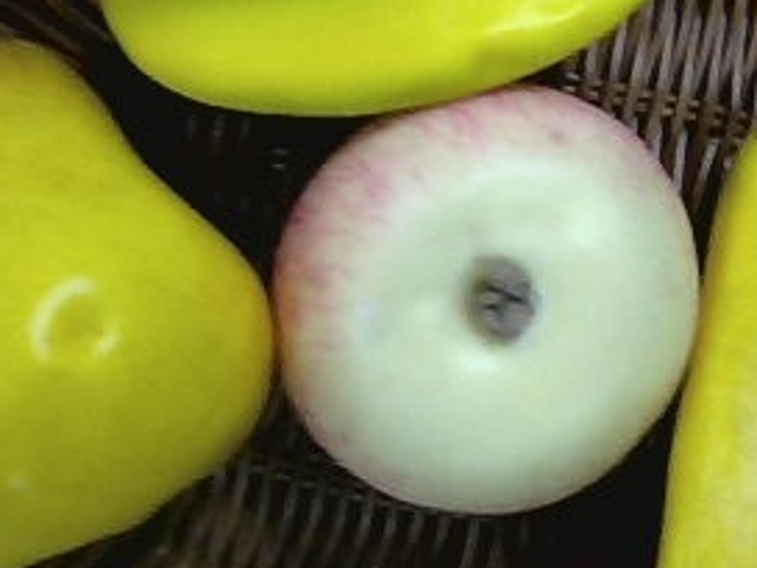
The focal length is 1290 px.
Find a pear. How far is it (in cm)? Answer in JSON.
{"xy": [54, 352], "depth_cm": 19.7}
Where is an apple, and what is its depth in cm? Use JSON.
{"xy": [485, 268], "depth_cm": 21.2}
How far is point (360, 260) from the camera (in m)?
0.213
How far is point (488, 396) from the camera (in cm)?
21.2
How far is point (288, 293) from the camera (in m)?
0.220
